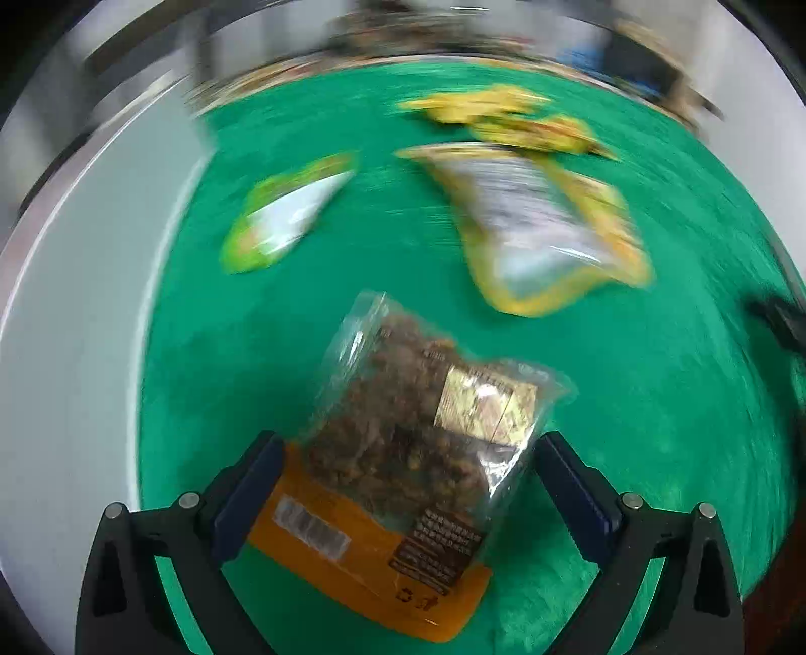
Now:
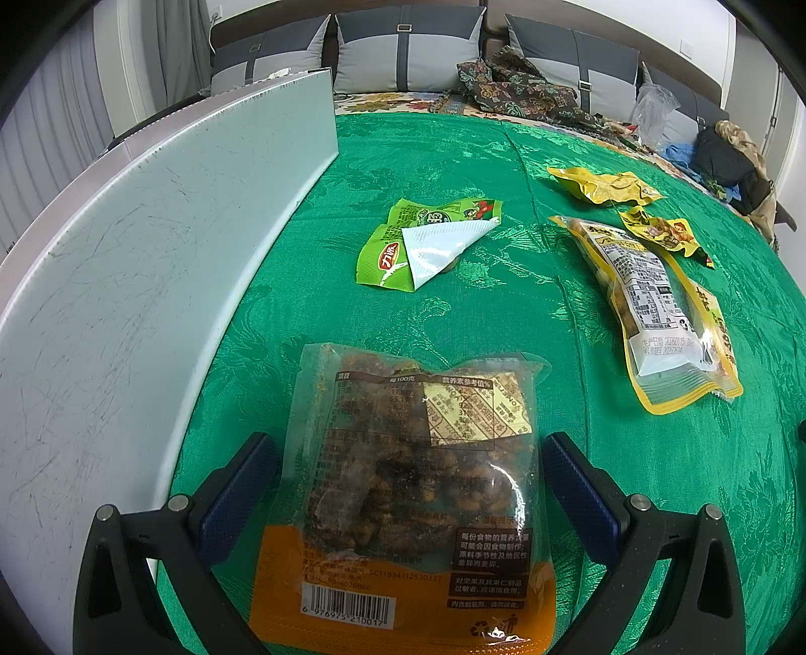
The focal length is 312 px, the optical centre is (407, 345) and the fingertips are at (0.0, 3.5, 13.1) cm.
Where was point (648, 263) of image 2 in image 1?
[519, 169]
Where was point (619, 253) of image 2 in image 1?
[481, 167]
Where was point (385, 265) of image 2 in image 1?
[253, 246]
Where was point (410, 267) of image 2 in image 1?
[275, 240]
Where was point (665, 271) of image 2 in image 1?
[541, 173]
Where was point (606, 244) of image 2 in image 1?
[465, 161]
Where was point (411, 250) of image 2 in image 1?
[274, 224]
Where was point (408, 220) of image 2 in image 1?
[270, 197]
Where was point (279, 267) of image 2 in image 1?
[176, 275]
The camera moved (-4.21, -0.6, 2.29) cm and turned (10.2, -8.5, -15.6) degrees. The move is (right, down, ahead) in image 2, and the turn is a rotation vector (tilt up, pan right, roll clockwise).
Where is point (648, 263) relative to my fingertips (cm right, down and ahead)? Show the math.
Match in image 1: (519, 169)
Lens distortion: too large to triangulate
Estimated depth ≈ 14.2 cm
Right of the camera ≈ 14.6 cm
Down from the camera ≈ -5.0 cm
Offset = (right, down, depth) − fingertips = (14.6, -5.0, 14.2) − (0.0, 3.5, 13.1) = (14.6, -8.5, 1.1) cm
If I closed now, would that point be between the fingertips? no
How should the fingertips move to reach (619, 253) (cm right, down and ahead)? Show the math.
Match in image 1: (481, 167)
Lens distortion: too large to triangulate
Estimated depth ≈ 14.3 cm
Right of the camera ≈ 12.2 cm
Down from the camera ≈ -5.3 cm
Offset = (right, down, depth) − fingertips = (12.2, -5.3, 14.3) − (0.0, 3.5, 13.1) = (12.2, -8.8, 1.2) cm
If I closed now, would that point be between the fingertips? no
